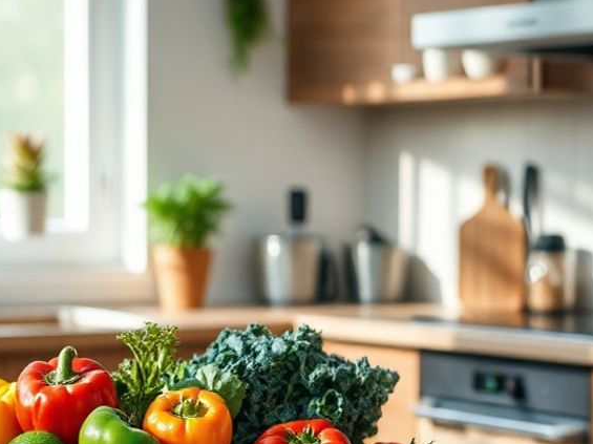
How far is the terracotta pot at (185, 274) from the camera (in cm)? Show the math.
Opposite edges: (182, 245), (182, 312)
True size ≈ 19.1 cm
Size in the image = 312 - 245 = 67 px
Focal length ≈ 1580 px
Distance from the camera = focal length · true size / size in the image = 1580 · 19.1 / 67 = 450.4 cm
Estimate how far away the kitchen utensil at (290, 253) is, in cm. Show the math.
Opposite edges: (291, 187), (290, 306)
True size ≈ 35.3 cm
Size in the image = √((291 - 290)² + (306 - 187)²) = 119 px
Distance from the camera = focal length · true size / size in the image = 1580 · 35.3 / 119 = 468.7 cm
